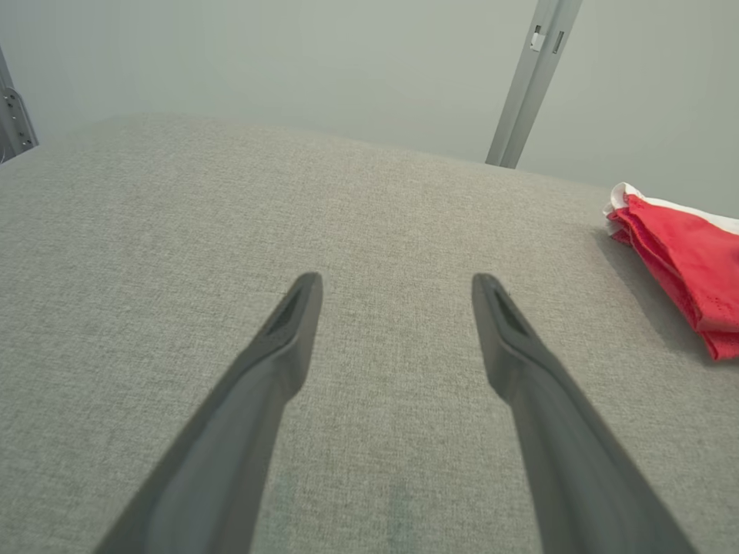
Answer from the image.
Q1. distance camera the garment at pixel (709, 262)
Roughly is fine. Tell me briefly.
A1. Roughly 238 millimeters from the viewpoint.

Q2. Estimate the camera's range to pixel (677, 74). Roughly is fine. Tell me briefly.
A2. That's 586 millimeters.

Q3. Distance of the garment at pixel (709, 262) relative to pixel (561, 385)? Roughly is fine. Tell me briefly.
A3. I'd say 252 millimeters.

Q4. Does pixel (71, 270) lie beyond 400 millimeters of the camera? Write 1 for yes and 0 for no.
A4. 0

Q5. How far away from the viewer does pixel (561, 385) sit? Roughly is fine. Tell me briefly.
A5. I'd estimate 74 millimeters.

